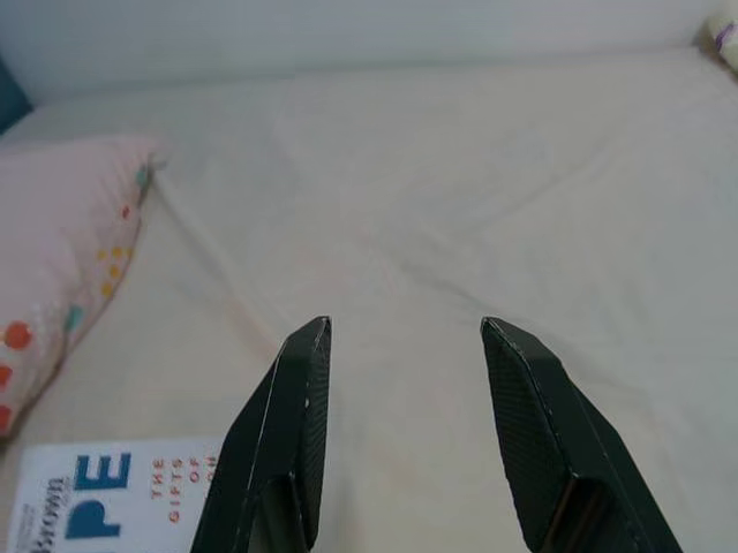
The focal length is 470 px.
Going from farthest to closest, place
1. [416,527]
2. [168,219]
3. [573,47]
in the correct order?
1. [573,47]
2. [168,219]
3. [416,527]

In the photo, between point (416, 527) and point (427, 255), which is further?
point (427, 255)

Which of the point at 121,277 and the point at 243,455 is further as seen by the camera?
the point at 121,277

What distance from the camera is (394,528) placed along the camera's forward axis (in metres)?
0.34

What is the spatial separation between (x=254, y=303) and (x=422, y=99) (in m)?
0.49

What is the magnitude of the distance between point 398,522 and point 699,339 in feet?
1.03

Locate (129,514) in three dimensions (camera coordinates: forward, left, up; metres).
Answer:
(0.341, 0.175, -0.177)

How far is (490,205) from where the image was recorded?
0.58 metres

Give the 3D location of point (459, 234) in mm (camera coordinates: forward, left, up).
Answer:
(546, -104, 43)

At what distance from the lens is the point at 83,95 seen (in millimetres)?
911

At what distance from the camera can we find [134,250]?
584 millimetres

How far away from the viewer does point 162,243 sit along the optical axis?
586 mm

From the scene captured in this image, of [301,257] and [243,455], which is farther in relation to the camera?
[301,257]

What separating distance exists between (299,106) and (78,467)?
0.63 meters

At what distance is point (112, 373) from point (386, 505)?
0.29 metres

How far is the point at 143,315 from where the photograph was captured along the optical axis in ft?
1.67

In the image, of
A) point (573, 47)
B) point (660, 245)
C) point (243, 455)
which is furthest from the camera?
point (573, 47)

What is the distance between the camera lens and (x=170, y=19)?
2.707 ft

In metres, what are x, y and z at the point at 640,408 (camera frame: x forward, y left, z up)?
(0.386, -0.223, -0.113)

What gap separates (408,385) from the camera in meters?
0.42

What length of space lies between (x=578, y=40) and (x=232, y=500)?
99.1cm

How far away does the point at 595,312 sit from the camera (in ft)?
1.49

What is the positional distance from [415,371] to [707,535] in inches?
9.21
